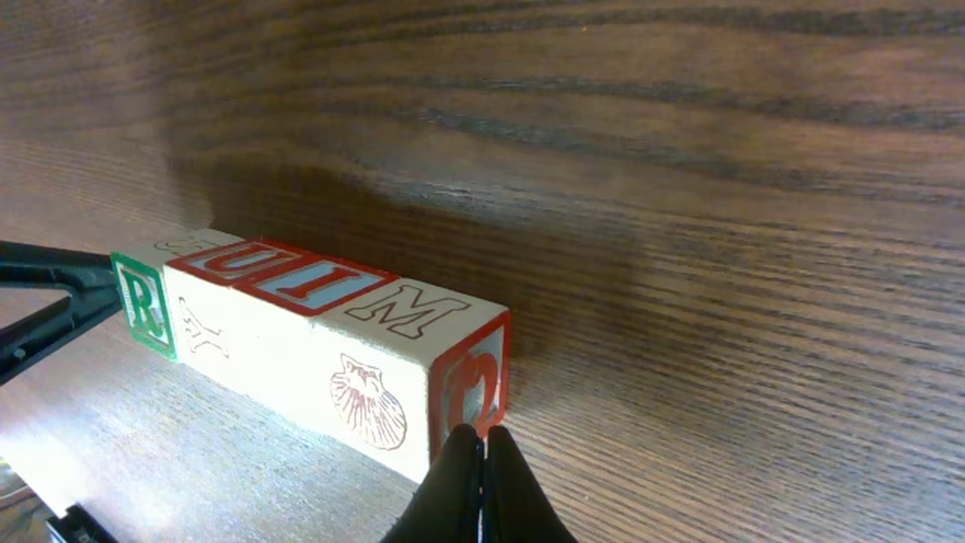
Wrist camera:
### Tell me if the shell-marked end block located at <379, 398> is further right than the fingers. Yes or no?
no

